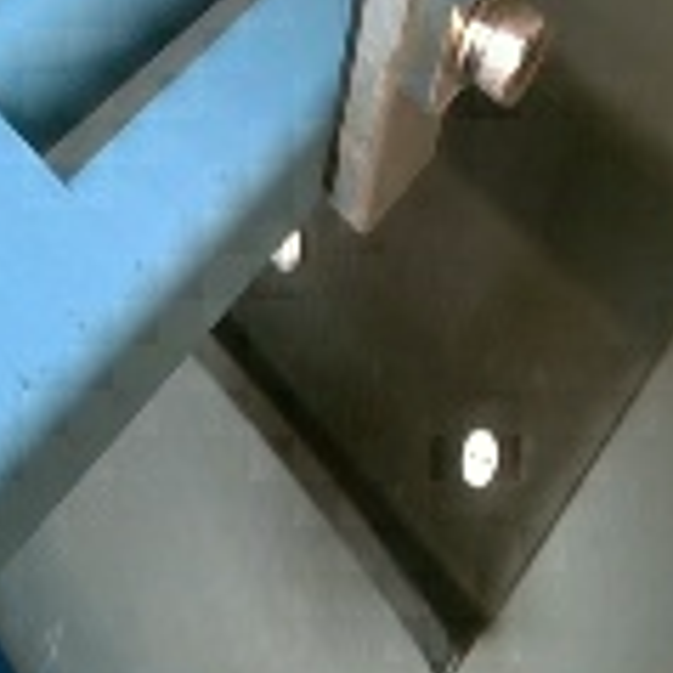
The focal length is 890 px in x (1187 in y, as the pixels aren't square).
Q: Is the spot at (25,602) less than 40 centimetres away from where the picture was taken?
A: yes
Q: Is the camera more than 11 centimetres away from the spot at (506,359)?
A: yes
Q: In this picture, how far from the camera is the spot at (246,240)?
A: The depth is 13.2 centimetres.
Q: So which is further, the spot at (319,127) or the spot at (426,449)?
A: It's the spot at (426,449).
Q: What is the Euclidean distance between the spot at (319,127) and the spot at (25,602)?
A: 21.8 centimetres or so.
